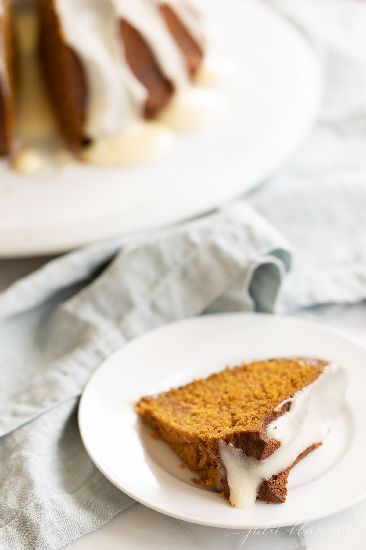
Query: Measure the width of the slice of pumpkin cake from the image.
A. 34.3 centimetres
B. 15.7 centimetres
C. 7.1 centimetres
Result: C.
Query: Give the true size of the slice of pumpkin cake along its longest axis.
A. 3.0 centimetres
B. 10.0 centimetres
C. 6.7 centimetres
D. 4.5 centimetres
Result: B.
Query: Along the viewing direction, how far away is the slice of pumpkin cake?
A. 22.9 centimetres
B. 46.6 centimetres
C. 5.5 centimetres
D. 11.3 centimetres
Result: B.
